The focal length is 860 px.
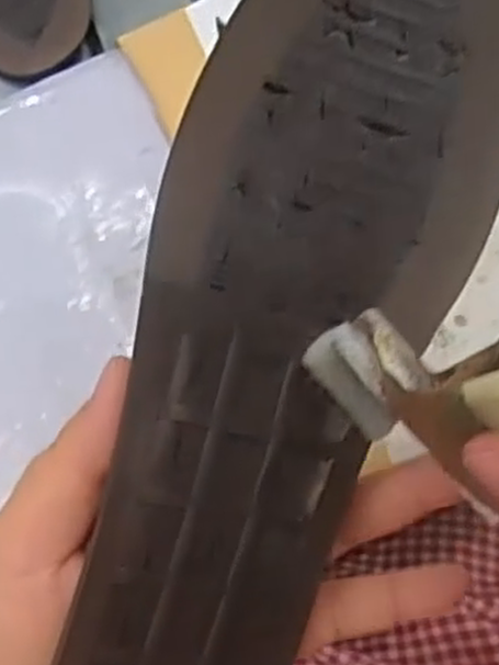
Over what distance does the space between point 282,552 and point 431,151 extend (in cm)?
11.3

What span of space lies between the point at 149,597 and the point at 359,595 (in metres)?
0.065

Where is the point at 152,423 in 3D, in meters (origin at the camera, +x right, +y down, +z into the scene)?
(-0.024, 0.022, 0.210)

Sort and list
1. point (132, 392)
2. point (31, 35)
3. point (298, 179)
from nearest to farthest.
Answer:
point (132, 392) → point (298, 179) → point (31, 35)

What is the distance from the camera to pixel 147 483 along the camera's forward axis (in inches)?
8.31

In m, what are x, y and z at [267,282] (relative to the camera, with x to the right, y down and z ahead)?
(0.004, -0.012, 0.223)

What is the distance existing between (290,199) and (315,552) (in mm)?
93

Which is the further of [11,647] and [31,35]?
[31,35]

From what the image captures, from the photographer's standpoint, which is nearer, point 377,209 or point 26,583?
point 26,583

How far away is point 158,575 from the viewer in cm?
21.6

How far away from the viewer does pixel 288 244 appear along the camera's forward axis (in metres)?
0.228

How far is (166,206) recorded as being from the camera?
21.4cm

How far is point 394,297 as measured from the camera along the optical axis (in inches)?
9.34

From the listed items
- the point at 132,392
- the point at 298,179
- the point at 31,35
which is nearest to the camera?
the point at 132,392

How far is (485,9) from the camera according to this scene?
247 millimetres

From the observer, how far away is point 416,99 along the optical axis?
0.796 feet

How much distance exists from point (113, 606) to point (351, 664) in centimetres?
26.5

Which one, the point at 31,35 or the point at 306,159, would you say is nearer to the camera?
the point at 306,159

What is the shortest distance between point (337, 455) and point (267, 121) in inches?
3.45

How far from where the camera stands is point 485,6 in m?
0.247

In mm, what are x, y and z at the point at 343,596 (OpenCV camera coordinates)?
(27, 76, 246)

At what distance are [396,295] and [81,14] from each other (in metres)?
0.306

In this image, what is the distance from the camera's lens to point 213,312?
8.53 inches
